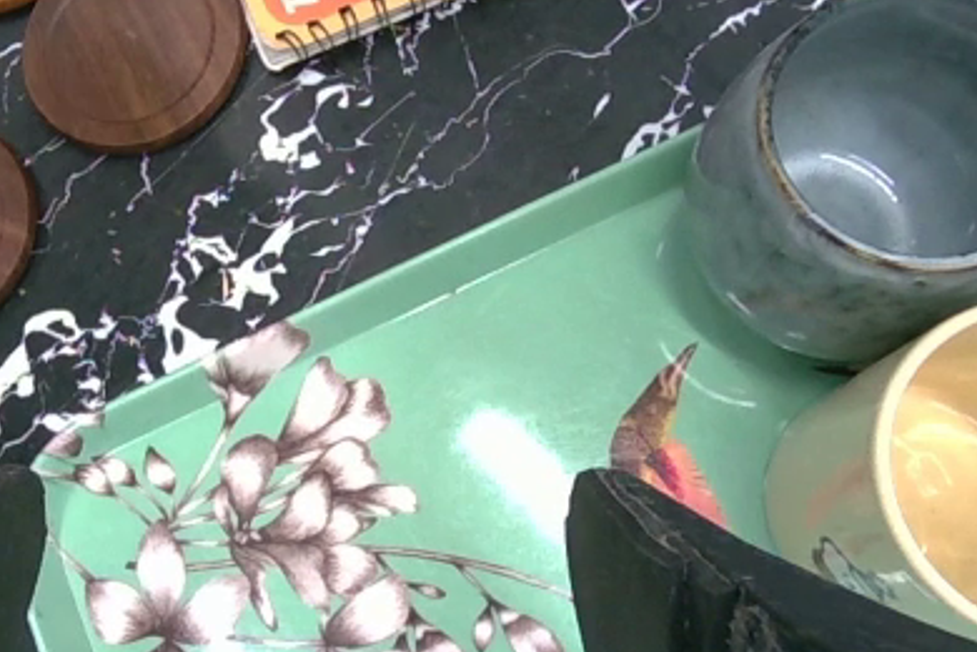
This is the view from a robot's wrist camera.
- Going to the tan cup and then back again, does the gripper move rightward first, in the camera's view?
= yes
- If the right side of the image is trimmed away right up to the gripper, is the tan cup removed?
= yes
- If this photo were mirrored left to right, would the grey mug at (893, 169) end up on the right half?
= no
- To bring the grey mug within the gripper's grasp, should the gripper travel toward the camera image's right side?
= yes
